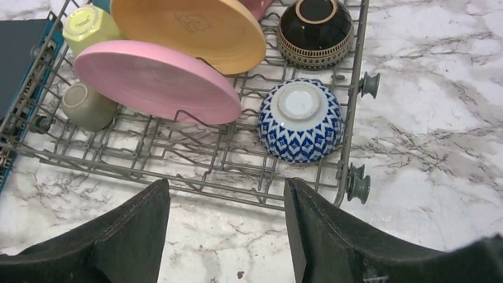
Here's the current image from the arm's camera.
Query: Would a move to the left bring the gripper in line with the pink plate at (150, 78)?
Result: Yep
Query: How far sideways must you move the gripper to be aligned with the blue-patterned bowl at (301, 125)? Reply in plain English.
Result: To line the gripper up with the blue-patterned bowl at (301, 125), it needs to move 7.8 centimeters to the right.
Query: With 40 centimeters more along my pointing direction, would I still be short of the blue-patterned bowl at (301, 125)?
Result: Nope
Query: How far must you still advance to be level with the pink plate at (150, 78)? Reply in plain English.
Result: Measured along the approach axis, the fingertips are short of the pink plate at (150, 78) by 23.3 centimeters.
